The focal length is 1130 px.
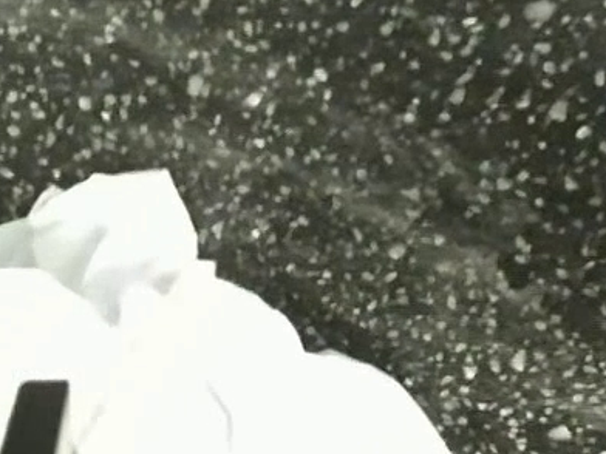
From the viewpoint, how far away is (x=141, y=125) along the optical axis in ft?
0.78

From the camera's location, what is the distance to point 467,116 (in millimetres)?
221

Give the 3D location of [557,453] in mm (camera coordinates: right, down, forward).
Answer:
(55, 50, 256)

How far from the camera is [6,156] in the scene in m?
0.25

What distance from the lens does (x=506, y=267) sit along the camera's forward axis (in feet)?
0.77

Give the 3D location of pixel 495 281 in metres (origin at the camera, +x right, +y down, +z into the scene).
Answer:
(0.039, 0.011, 0.238)

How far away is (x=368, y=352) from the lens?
0.833ft

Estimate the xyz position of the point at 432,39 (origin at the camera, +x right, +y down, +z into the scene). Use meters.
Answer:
(0.023, -0.034, 0.214)

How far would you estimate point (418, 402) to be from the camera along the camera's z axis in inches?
10.13

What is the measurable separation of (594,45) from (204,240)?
0.294 feet

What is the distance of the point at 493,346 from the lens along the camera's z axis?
9.67 inches

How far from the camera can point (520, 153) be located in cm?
22.2

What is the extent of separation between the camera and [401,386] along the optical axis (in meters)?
0.26
